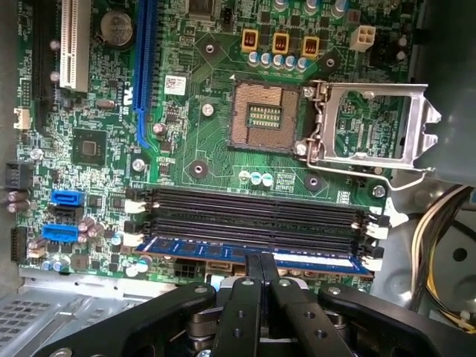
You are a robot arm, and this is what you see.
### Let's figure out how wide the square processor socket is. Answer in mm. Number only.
41

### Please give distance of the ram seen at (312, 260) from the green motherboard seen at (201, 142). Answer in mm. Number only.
101

